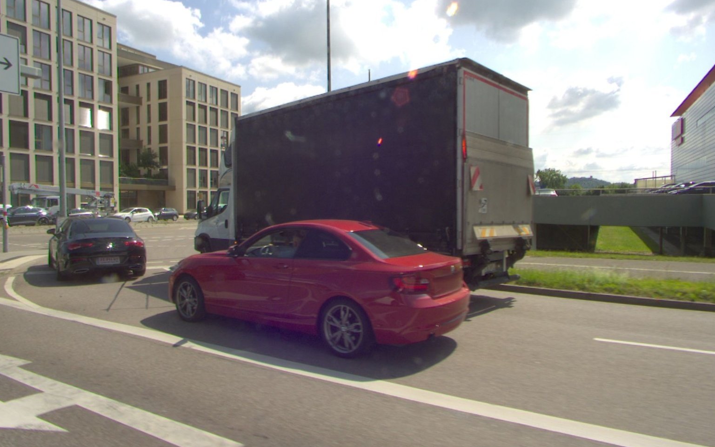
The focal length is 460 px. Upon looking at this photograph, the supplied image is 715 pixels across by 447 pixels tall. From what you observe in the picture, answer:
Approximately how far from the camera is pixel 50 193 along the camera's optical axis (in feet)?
131

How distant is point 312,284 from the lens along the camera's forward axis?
513cm

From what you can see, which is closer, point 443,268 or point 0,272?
point 443,268

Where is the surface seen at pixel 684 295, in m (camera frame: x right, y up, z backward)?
(5.53, -1.16, -7.98)

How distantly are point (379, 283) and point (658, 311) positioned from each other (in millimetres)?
5451

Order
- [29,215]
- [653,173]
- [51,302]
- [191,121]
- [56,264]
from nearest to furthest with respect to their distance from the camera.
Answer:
[51,302] < [56,264] < [29,215] < [653,173] < [191,121]

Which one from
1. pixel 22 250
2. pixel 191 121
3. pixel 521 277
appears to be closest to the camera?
pixel 521 277

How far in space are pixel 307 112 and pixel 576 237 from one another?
85.6 feet

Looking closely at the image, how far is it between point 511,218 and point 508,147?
114cm

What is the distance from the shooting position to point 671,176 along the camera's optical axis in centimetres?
5751

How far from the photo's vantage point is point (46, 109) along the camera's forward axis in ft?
173

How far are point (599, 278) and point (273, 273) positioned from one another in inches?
265

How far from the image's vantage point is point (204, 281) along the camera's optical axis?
20.1 ft

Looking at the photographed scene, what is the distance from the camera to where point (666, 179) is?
57893 mm

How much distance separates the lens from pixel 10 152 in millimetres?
49374

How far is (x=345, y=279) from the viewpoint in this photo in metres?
4.92

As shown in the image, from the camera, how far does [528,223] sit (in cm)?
835

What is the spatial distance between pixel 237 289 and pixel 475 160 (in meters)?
3.84

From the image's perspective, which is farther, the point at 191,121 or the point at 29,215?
the point at 191,121

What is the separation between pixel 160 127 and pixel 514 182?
7723 cm

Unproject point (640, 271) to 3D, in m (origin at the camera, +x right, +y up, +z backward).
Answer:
(6.37, -1.04, -10.60)

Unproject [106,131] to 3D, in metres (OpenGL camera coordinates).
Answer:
(-33.79, 11.88, -59.94)
